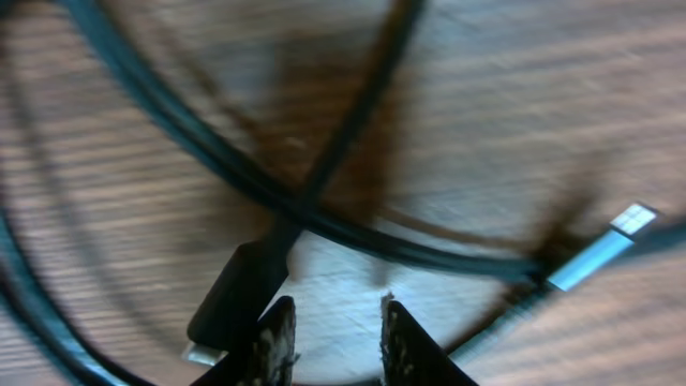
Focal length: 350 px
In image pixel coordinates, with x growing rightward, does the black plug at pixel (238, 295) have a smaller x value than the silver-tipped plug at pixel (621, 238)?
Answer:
Yes
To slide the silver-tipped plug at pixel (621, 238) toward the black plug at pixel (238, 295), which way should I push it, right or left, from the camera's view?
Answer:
Left
